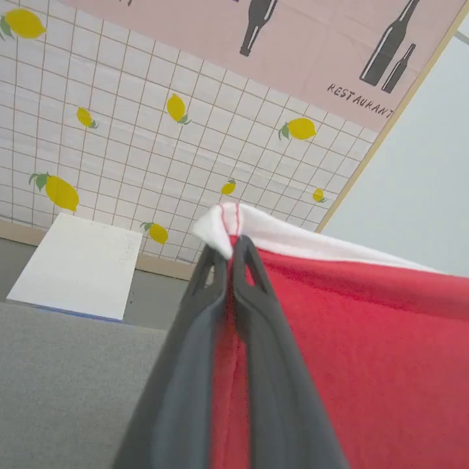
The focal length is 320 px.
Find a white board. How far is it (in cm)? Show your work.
Pixel: (75, 279)
Edge pixels: (33, 255), (132, 279)
Span in the image = sqrt((132 - 33)**2 + (279 - 255)**2) = 102 px
Physical span ~ 22.0 cm
Depth = focal length * physical span / span in the image = 320 * 22.0 / 102 = 69.0 cm
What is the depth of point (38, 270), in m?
0.673
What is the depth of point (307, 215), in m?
0.870
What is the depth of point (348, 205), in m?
1.075
